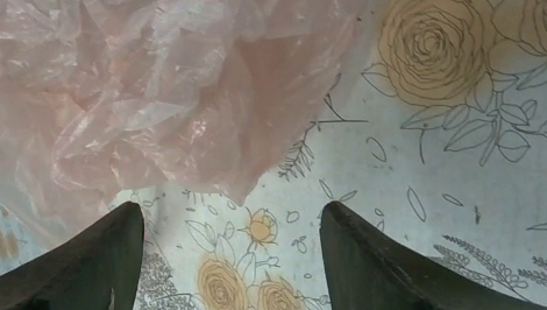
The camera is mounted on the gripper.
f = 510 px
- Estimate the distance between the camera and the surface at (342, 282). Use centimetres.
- around 12.2 centimetres
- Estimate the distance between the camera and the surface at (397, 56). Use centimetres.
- around 18.1 centimetres
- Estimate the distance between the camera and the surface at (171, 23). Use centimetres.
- around 13.6 centimetres
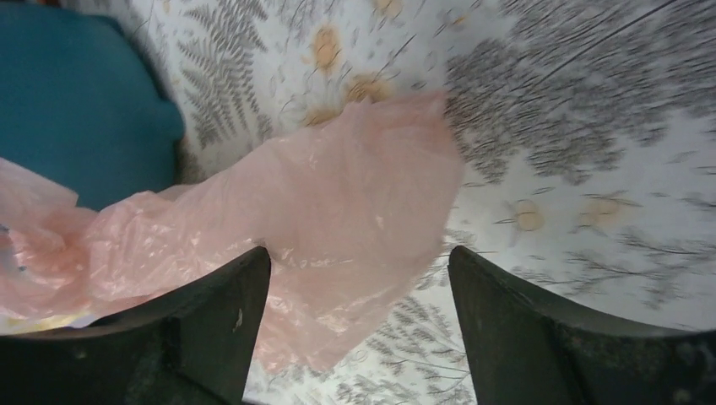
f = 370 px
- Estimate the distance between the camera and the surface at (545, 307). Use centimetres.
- around 8.0 centimetres
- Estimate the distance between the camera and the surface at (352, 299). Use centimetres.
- around 15.1 centimetres
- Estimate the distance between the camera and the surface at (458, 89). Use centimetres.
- around 16.0 centimetres
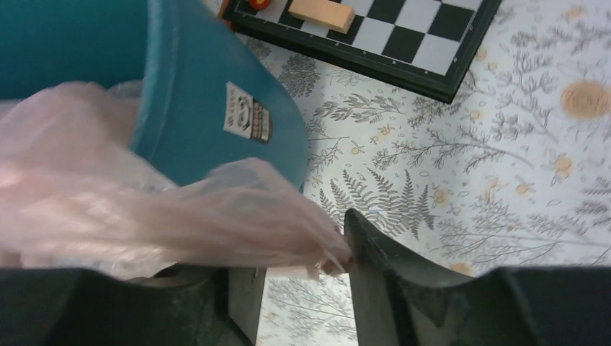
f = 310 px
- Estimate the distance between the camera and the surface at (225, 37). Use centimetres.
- around 20.4 centimetres
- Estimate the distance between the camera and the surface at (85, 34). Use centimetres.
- around 27.3 centimetres
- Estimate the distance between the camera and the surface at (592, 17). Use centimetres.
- around 30.6 centimetres
